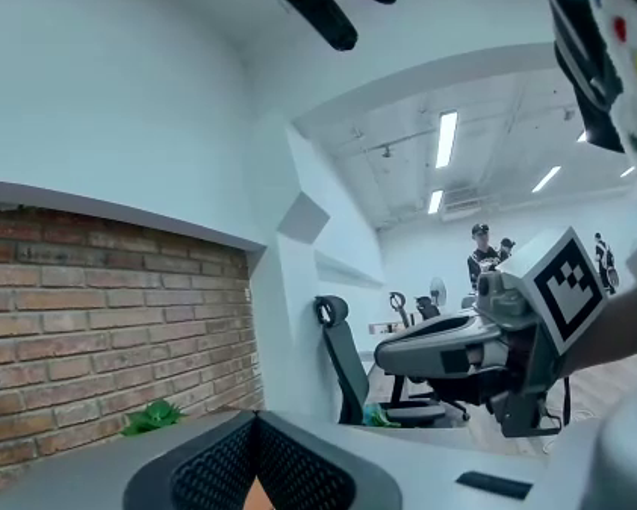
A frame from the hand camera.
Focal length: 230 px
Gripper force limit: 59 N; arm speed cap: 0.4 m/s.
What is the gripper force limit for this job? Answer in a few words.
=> 59 N
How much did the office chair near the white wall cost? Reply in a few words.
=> Can't tell from the photo.
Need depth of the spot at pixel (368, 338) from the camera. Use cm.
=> 363.0 cm
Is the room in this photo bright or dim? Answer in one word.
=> Bright
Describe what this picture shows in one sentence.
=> A wide-angle view of a white room with a brick wall section, office chairs, a few people in the background, and a handheld device carrying a black-and-white square marker.
